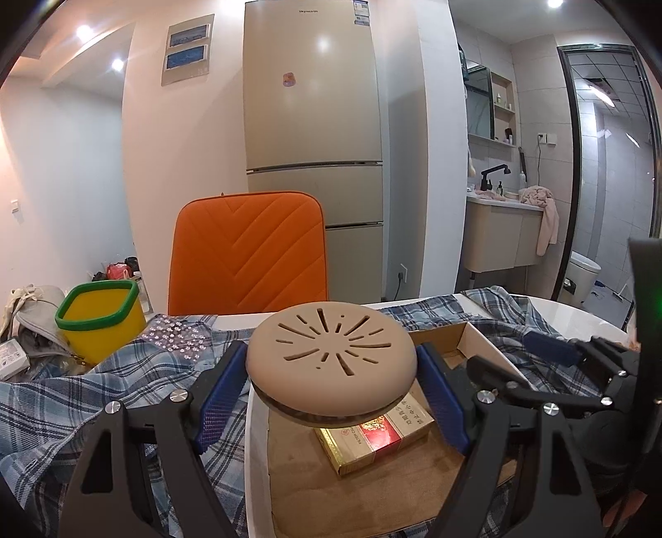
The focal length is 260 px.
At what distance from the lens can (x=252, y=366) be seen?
9.6 centimetres

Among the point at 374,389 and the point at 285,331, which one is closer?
the point at 374,389

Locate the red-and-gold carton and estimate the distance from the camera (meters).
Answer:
[372,435], 0.169 meters

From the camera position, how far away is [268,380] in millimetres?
89

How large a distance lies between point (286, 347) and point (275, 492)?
0.468ft

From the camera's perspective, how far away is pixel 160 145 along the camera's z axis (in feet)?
3.703

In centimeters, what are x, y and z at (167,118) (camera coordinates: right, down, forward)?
(-97.4, -94.7, 106.8)

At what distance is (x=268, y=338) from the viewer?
0.357 ft

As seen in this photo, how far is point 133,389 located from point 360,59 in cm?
116.6

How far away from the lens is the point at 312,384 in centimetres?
8.5

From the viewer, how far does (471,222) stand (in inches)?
49.14

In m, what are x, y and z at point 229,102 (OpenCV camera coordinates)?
(-0.570, -0.990, 1.117)

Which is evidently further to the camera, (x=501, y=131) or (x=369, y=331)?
(x=501, y=131)

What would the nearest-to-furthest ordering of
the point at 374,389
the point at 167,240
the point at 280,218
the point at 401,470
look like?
the point at 374,389 < the point at 401,470 < the point at 280,218 < the point at 167,240

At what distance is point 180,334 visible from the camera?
11.74 inches

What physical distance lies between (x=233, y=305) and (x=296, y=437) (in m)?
0.340

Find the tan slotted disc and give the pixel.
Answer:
(331, 360)

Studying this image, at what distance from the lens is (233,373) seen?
3.69 inches

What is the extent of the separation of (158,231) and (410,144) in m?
1.568
